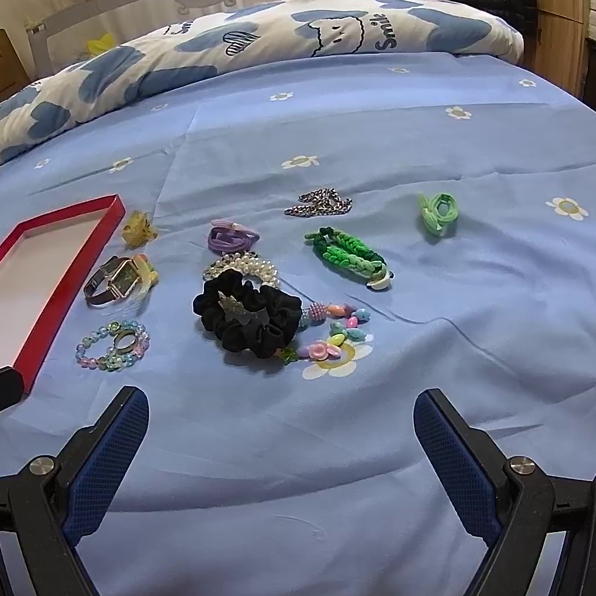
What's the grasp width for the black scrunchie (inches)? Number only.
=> 2
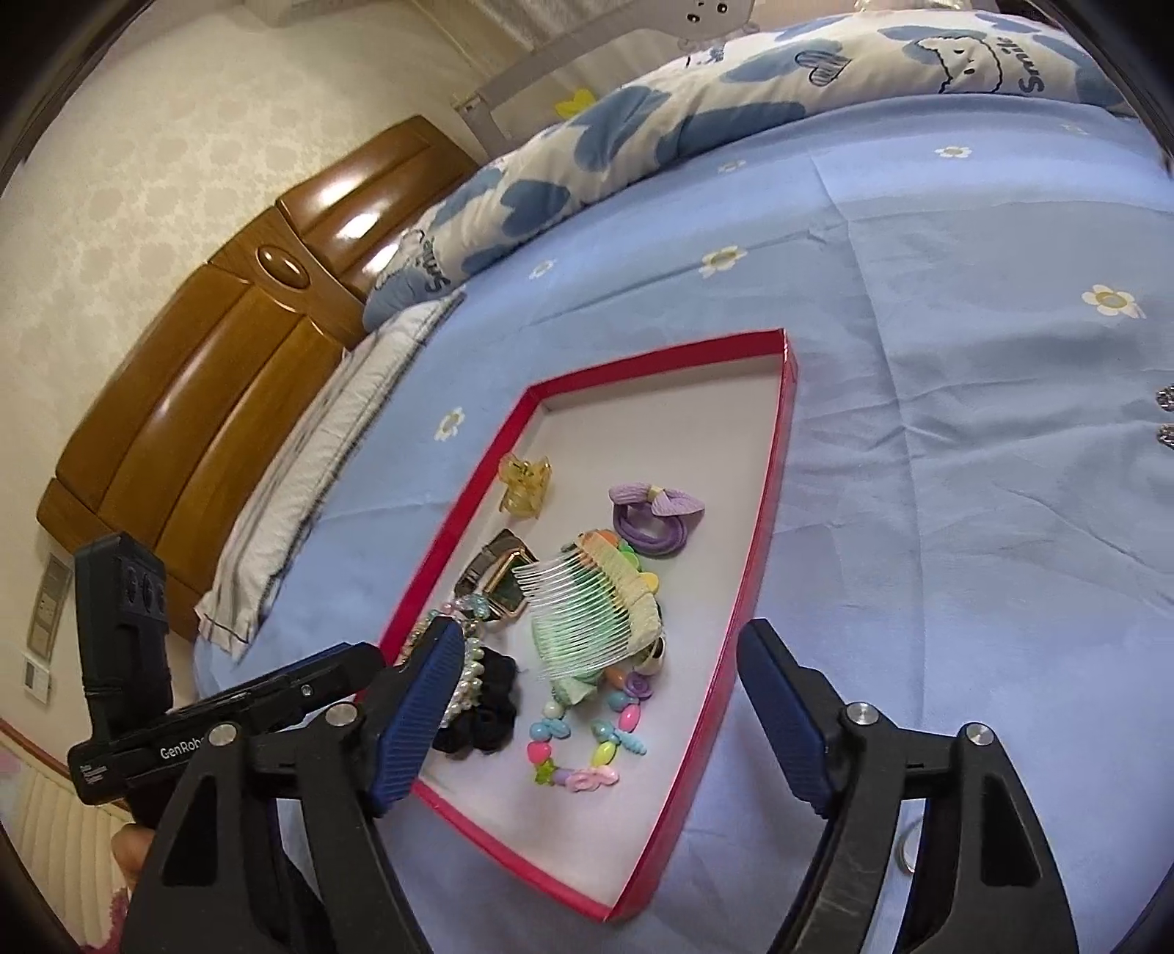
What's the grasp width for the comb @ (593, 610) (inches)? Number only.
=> 2
